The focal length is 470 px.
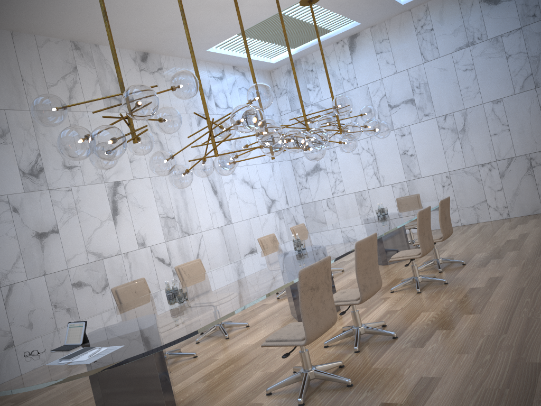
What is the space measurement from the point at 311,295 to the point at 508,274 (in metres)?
3.36

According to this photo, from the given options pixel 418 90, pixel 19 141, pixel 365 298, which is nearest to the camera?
pixel 365 298

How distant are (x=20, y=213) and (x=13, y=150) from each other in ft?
3.05

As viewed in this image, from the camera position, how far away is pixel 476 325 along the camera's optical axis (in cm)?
427

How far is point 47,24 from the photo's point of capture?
7.25 meters

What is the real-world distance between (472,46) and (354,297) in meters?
7.73

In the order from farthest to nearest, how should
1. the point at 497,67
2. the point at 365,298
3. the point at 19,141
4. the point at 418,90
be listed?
the point at 418,90 → the point at 497,67 → the point at 19,141 → the point at 365,298

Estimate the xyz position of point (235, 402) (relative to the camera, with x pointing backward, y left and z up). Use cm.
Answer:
(-385, 29, -164)

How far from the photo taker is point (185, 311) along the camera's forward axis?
3.76 m

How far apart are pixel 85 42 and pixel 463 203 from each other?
838 cm

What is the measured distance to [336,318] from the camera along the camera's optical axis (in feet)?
12.7

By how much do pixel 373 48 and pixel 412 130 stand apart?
2171 mm

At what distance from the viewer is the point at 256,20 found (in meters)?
9.08

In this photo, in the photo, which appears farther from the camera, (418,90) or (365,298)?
(418,90)

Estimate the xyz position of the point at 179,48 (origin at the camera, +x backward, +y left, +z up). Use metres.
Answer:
(-9.55, 1.86, 3.15)

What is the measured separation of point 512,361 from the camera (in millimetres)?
3392

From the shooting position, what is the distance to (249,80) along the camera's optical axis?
39.4 ft

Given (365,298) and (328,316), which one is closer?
(328,316)

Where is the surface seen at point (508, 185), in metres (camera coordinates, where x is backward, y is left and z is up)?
(-9.90, -5.03, 0.36)

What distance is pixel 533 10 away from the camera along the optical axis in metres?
9.22

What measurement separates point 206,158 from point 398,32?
723 centimetres

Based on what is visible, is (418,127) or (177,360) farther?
(418,127)

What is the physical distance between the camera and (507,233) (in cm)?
834
